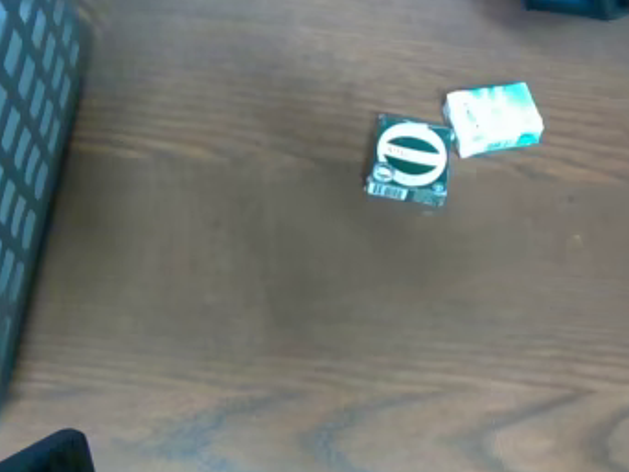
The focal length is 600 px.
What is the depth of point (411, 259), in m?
0.47
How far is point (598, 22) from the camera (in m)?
0.58
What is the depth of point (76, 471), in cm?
9.0
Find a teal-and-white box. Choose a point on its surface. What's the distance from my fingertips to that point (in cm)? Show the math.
Where the fingertips would meet: at (372, 465), depth ≈ 9.5 cm
Teal-and-white box: at (493, 116), depth ≈ 49.3 cm
Forward = object depth − fingertip depth = 49.3 − 9.5 = 39.8 cm
Right of the fingertips ≈ 9.6 cm
Down from the fingertips ≈ -14.8 cm
Straight-line distance = √(forward² + right² + down²) = √(39.8² + 9.6² + (-14.8)²) = 43.5 cm
